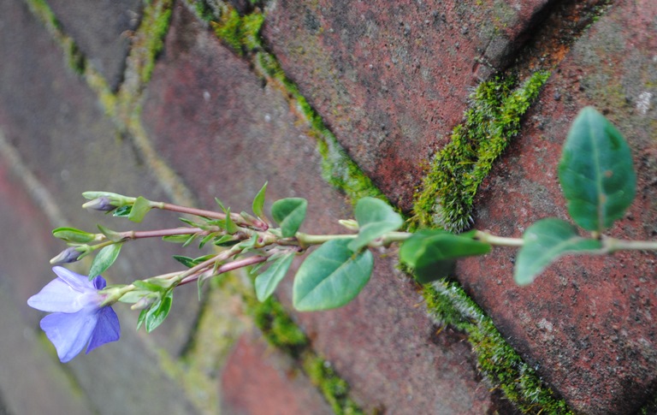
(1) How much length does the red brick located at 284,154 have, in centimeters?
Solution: 21.4 cm.
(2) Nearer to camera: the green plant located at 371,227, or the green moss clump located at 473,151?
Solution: The closer one is the green plant.
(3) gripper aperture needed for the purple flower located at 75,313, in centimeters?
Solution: 3.1 cm wide.
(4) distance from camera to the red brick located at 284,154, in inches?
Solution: The camera is 16.0 in from the red brick located at 284,154.
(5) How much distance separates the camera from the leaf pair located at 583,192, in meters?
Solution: Roughly 0.269 m.
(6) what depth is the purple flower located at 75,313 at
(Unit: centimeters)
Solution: Approximately 31.5 cm.
